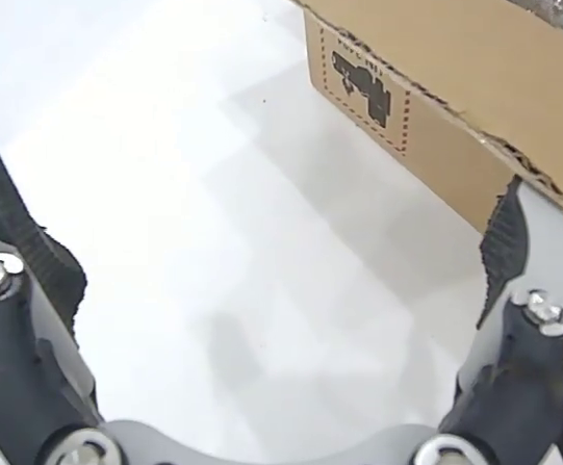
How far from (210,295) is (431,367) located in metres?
0.135

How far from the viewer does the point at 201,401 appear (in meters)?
0.293

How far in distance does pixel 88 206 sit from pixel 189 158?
84mm

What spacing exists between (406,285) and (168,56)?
0.987 feet

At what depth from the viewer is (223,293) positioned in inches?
12.80

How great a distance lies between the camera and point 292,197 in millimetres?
359

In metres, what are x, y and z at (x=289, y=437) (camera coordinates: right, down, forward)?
(0.004, 0.106, 0.280)

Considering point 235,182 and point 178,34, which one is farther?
point 178,34

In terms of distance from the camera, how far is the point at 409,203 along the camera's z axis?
13.62 inches

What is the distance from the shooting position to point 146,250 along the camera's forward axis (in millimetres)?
346

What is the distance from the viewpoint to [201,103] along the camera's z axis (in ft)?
1.360

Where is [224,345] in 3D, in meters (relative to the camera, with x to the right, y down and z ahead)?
(-0.034, 0.066, 0.307)

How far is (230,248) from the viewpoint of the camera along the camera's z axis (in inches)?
13.48

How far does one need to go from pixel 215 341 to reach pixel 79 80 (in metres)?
0.293

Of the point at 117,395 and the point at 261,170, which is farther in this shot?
the point at 261,170

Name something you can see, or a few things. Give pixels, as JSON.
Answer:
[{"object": "box", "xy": [406, 30]}]

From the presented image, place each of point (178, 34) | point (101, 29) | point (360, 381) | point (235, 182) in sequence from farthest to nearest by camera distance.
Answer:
1. point (101, 29)
2. point (178, 34)
3. point (235, 182)
4. point (360, 381)

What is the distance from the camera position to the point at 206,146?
0.390 metres
